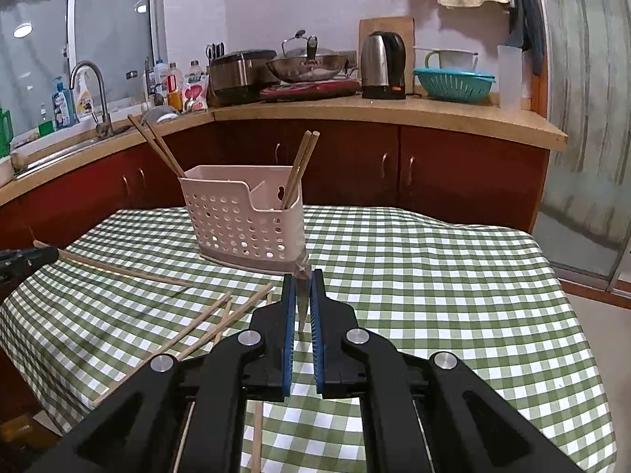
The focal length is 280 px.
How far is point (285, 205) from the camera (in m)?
0.355
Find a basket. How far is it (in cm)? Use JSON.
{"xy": [238, 222], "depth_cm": 38.6}
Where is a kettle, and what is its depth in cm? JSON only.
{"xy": [385, 54], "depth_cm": 74.9}
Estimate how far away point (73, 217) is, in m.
0.663
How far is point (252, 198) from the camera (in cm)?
38.4
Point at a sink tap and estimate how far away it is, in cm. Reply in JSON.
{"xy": [103, 129], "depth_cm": 101.5}
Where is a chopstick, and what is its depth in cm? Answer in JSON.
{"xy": [292, 185], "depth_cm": 32.2}
